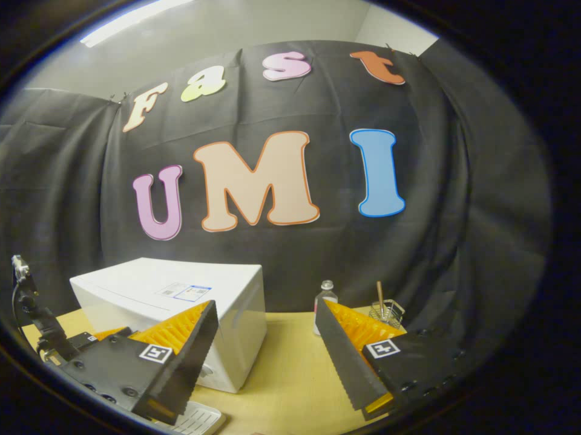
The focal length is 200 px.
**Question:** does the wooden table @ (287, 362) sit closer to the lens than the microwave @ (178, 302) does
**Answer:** no

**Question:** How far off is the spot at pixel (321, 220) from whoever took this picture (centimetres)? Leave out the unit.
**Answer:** 55.3

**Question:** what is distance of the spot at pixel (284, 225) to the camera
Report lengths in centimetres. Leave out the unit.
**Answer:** 55.9

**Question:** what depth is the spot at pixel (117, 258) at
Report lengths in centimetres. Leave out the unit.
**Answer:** 65.2

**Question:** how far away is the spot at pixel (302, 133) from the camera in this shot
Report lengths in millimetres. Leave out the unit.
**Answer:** 541

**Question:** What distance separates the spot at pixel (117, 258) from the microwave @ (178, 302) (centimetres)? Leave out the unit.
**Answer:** 78.1

